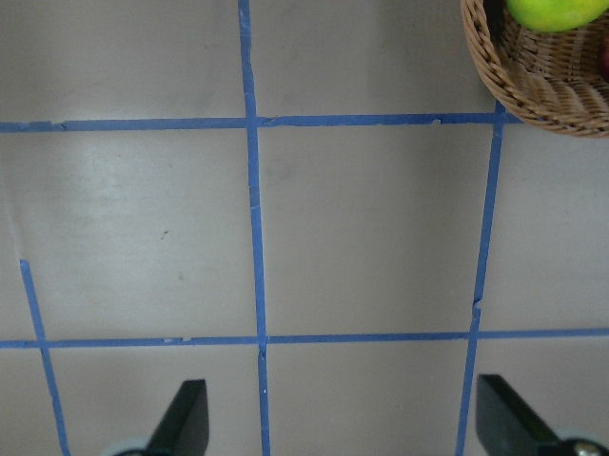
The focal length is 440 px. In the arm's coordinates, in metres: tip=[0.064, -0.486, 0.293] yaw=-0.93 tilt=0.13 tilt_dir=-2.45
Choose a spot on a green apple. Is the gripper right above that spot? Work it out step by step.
Green apple: at (538, 14)
Where the gripper would land: (316, 213)
Error right in the image ≈ 0.171 m
Error up in the image ≈ 0.168 m
Image right, in the arm's axes = (cos(yaw), sin(yaw)) = (cos(-0.93), sin(-0.93)) = (0.598, -0.802)
Image up, in the arm's axes = (-sin(yaw), cos(yaw)) = (0.802, 0.598)
Move = error right * image right + error up * image up = 0.171 * (0.598, -0.802) + 0.168 * (0.802, 0.598) = (0.237, -0.037) m
Target = tip + move = (0.064, -0.486) + (0.237, -0.037) = (0.301, -0.523) m
Distance to move = sqrt(0.237^2 + (-0.037)^2) = 0.240 m
Lined up (within 0.02 m)? 0.240 >= 0.02, so no
